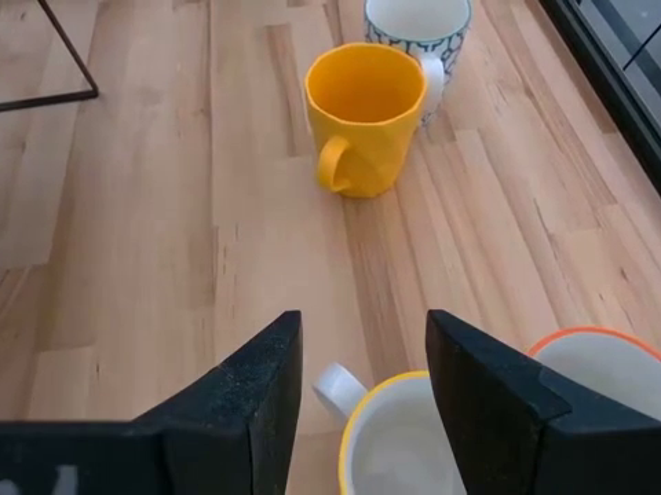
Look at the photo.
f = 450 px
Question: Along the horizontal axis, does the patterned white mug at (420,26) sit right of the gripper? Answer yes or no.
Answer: Yes.

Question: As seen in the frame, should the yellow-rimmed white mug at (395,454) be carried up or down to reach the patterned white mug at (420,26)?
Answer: up

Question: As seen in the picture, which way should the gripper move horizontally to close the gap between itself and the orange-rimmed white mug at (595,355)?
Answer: right

